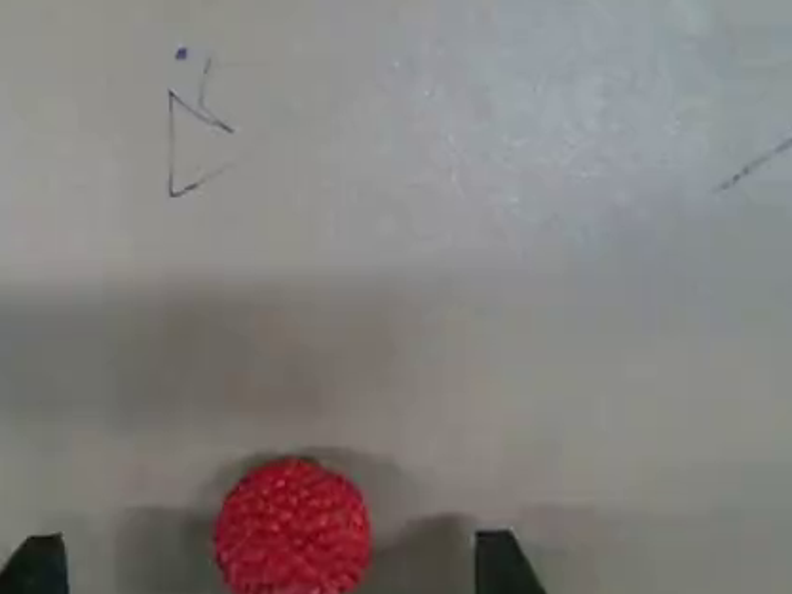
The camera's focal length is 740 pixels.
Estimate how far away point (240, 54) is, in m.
0.154
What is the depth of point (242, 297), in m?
0.158
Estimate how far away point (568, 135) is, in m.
0.153
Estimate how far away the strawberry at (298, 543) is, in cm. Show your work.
True size ≈ 3.1 cm
Edges: (236, 482), (348, 593)
Size in the image = √((348 - 236)² + (593 - 482)²) = 158 px
Depth = focal length × true size / size in the image = 740 × 3.1 / 158 = 14.5 cm
